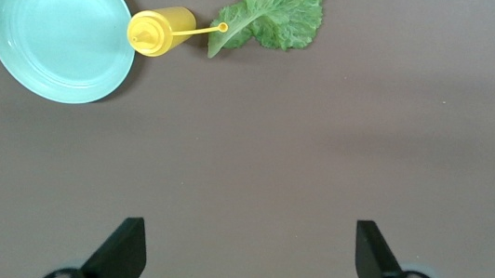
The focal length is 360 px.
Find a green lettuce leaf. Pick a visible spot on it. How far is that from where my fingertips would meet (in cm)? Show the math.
Where the fingertips would meet: at (254, 228), depth ≈ 16.4 cm
Green lettuce leaf: at (278, 12), depth ≈ 48.5 cm
Ahead = object depth − fingertip depth = 48.5 − 16.4 = 32.1 cm
Right of the fingertips ≈ 1.2 cm
Down from the fingertips ≈ -17.4 cm
Distance = √(ahead² + right² + down²) = √(32.1² + 1.2² + (-17.4)²) = 36.5 cm
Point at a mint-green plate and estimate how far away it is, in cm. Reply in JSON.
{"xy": [59, 20], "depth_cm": 50.3}
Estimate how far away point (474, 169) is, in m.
0.569
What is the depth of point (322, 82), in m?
0.531
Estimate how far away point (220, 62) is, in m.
0.525
